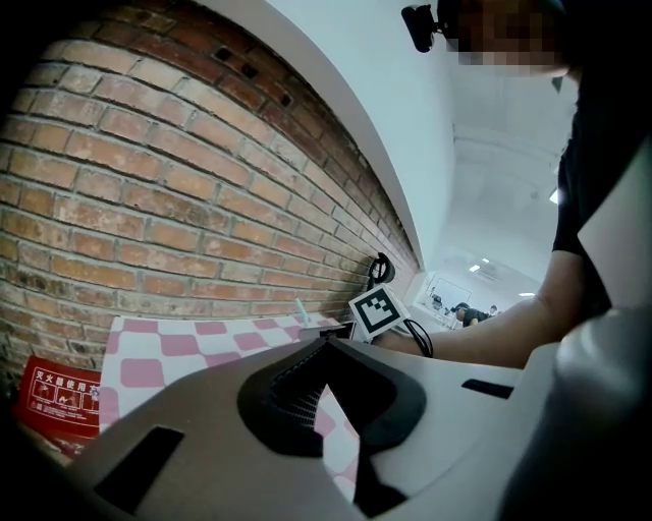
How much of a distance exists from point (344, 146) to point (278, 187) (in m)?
0.295

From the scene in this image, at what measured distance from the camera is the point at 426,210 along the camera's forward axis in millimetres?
1009

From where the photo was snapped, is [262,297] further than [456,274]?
No

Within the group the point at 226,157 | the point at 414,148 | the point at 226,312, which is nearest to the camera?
the point at 226,157

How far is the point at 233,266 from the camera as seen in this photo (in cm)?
36.9

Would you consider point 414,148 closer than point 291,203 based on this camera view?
No

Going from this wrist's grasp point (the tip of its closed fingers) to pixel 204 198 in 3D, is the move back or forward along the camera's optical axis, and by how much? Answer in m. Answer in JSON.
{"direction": "forward", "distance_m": 0.154}

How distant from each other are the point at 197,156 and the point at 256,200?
0.553ft

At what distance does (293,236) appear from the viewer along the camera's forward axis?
474 mm

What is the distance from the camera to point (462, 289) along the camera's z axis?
127.49 inches

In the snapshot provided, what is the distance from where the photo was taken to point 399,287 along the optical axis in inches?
77.37

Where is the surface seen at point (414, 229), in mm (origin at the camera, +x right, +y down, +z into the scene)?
(619, -224, 979)

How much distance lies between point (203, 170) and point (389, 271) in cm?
80.8

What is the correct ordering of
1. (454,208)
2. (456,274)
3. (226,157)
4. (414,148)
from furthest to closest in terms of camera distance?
(456,274) > (454,208) > (414,148) > (226,157)

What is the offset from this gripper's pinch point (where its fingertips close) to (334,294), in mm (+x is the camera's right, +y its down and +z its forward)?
(37, 120, 673)

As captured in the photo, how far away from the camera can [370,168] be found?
60.0cm

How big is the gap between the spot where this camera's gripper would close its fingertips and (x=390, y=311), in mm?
127

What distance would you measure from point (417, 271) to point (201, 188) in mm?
3062

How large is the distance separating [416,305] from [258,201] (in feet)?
11.178

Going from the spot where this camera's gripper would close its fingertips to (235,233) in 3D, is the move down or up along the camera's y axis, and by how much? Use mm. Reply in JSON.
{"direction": "up", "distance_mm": 122}

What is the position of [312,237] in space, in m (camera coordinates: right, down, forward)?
(-0.048, -0.083, 0.529)

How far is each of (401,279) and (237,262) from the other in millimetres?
1934

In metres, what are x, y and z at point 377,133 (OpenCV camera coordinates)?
(0.147, -0.365, 0.350)

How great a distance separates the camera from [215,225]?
0.302 meters

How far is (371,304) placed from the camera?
0.216 metres

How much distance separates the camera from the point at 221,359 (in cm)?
27.3

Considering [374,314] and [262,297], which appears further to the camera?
[262,297]
